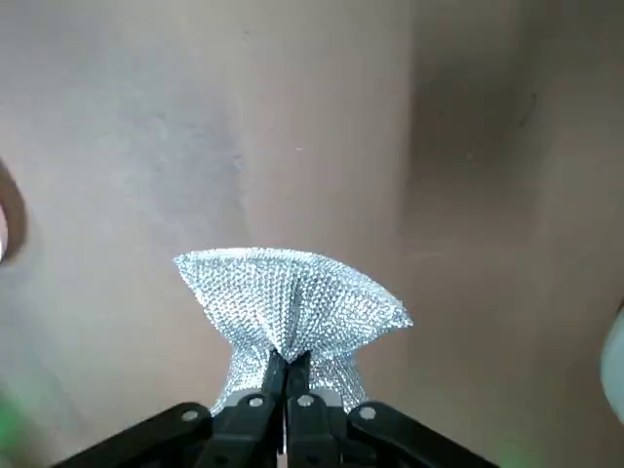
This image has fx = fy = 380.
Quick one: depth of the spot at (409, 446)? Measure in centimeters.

about 8.8 centimeters

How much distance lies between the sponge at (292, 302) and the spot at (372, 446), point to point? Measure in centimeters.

about 6.0 centimeters

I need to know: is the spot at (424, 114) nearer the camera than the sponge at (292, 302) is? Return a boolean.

false

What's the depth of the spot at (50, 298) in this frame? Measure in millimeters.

about 375 millimeters

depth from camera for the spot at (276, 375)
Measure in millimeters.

about 126 millimeters

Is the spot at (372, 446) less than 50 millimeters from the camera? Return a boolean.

false

